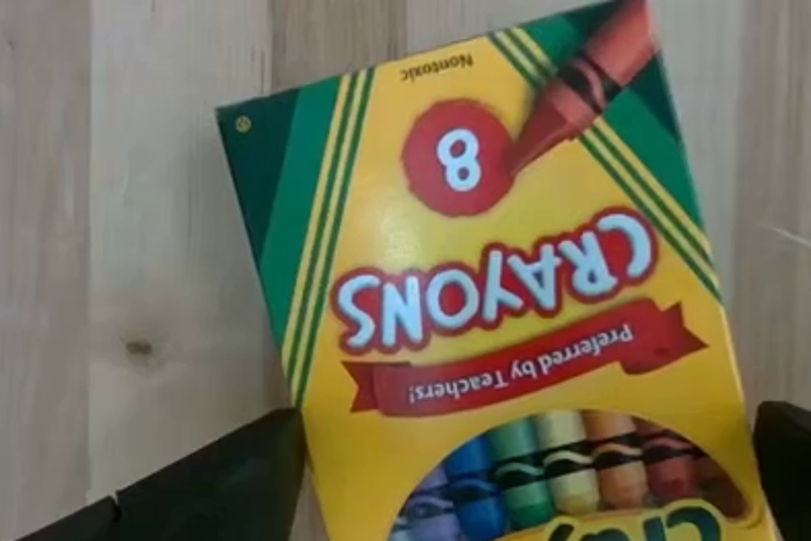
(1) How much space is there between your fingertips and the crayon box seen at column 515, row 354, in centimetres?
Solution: 1.7 centimetres
